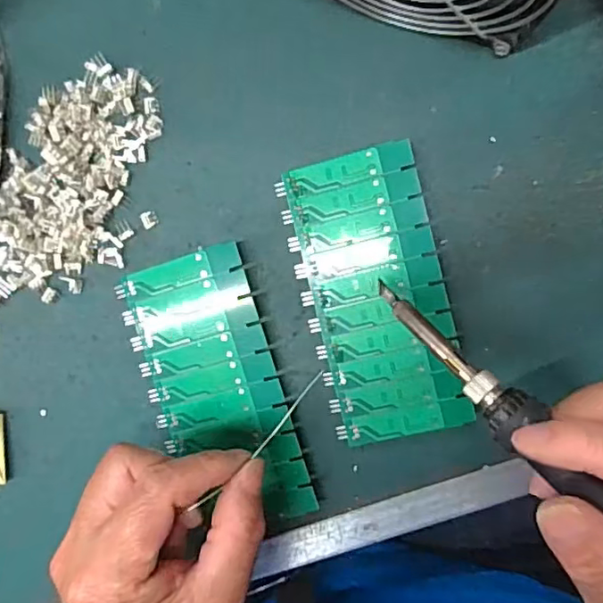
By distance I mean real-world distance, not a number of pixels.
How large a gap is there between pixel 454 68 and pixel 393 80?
0.096 feet

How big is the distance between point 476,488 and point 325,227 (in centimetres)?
15.0

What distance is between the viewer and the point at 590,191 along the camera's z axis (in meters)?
0.278

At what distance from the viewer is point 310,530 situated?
297 mm

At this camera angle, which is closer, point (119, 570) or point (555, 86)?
point (119, 570)

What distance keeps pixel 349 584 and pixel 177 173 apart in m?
0.271

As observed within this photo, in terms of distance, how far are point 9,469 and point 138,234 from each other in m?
0.144

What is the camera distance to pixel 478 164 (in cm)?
28.1

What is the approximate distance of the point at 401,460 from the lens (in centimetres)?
29.4

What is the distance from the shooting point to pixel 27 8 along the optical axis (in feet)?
0.953

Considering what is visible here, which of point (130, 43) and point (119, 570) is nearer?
point (119, 570)

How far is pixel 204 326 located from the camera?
0.286 meters

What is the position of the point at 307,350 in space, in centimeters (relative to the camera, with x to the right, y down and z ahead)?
(0.3, 2.5, 29.1)

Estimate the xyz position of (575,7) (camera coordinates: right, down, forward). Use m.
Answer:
(0.131, -0.140, 0.273)

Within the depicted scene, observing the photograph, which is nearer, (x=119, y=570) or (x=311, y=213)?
(x=119, y=570)

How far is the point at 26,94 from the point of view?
0.945 ft

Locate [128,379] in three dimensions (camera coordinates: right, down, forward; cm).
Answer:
(-9.0, 4.1, 29.8)

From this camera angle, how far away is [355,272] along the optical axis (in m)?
0.282

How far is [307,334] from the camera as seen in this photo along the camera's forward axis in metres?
0.291

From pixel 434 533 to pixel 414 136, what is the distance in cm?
25.9

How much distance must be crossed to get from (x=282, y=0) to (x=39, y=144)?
0.138 m
